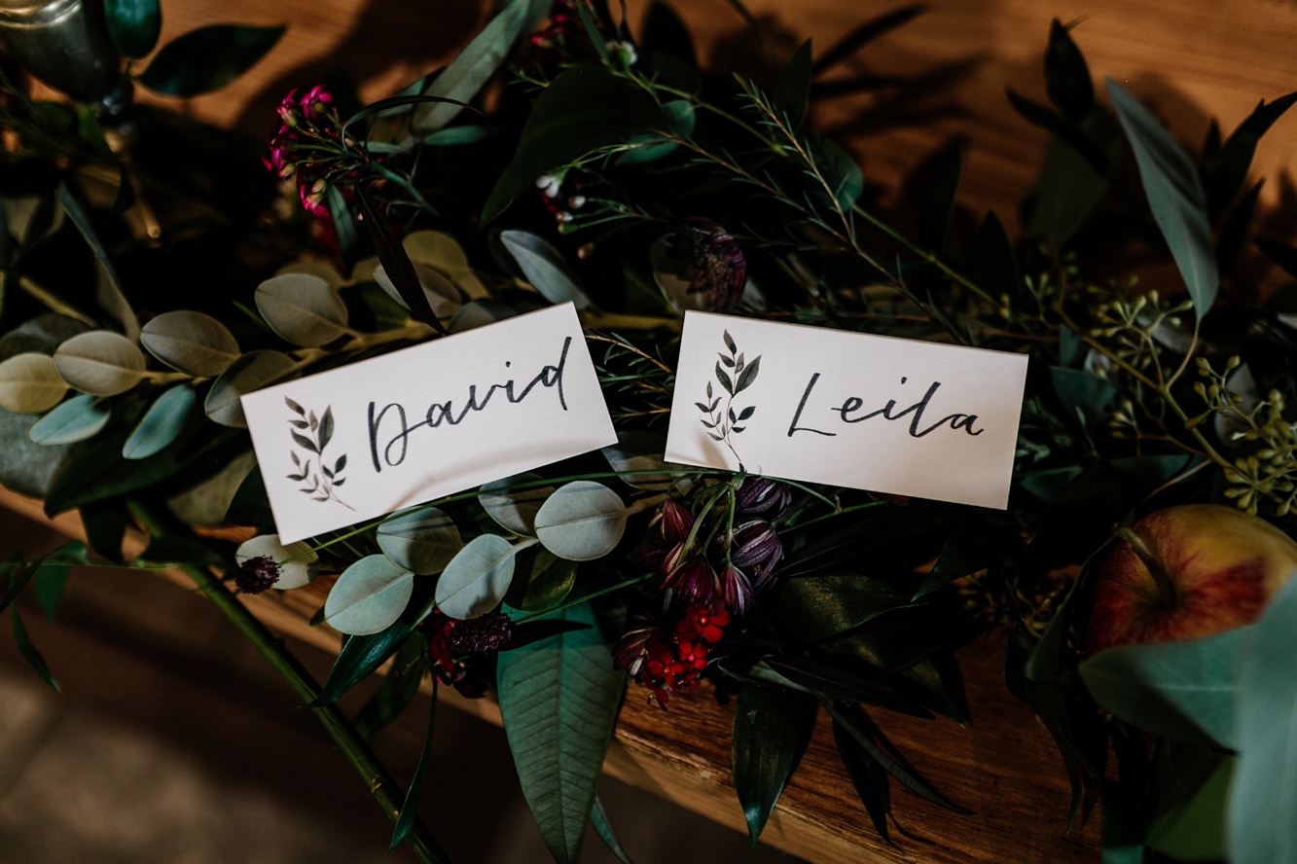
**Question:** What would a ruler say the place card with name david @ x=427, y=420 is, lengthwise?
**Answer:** I'd say 87 mm.

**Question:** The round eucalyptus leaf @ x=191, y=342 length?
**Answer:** I'd say 27 mm.

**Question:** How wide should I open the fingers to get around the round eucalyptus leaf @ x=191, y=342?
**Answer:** The round eucalyptus leaf @ x=191, y=342: about 17 mm.

